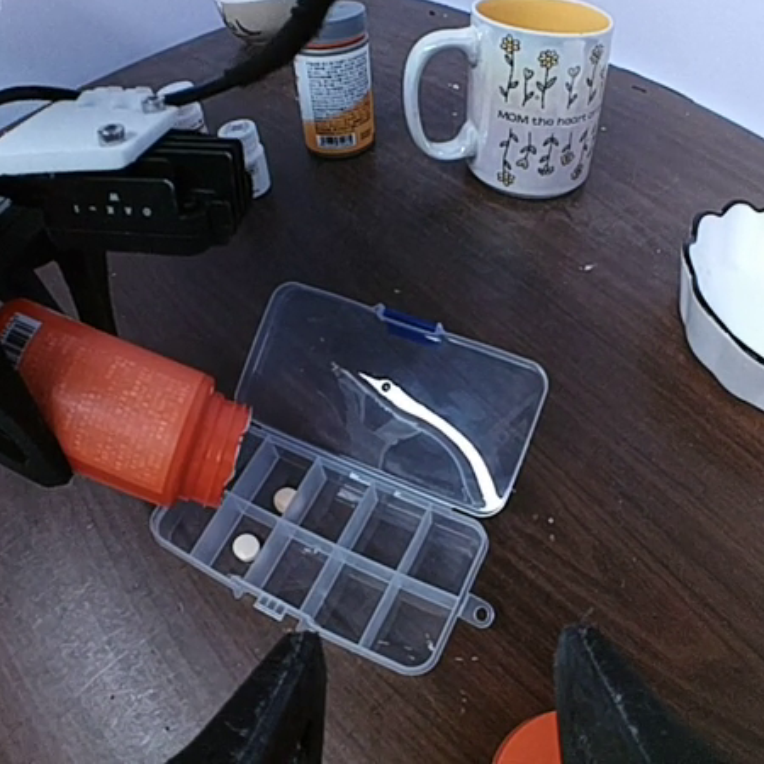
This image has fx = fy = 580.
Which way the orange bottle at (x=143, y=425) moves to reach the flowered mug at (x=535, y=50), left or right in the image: right.
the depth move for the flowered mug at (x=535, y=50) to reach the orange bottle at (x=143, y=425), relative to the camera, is closer
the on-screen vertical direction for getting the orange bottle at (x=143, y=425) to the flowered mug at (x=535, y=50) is up
